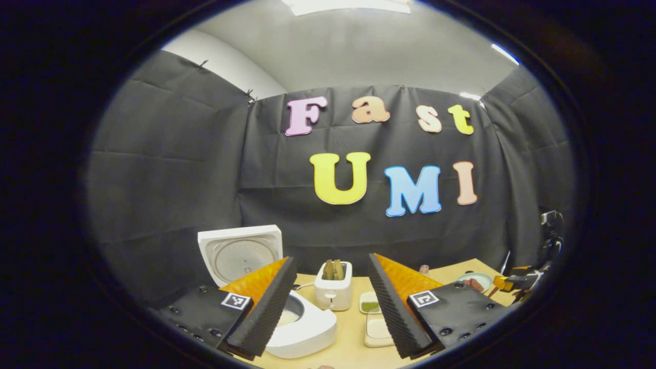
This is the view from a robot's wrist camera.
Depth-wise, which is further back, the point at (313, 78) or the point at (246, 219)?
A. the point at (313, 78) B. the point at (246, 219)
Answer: A
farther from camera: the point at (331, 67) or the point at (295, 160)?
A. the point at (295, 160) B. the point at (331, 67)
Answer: B
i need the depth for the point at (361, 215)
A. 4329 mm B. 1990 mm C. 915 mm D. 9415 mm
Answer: C
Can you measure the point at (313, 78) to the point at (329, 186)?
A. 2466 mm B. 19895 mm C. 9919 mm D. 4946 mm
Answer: A
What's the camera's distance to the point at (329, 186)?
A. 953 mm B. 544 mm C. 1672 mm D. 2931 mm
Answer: A
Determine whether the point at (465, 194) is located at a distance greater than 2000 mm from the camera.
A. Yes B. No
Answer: B
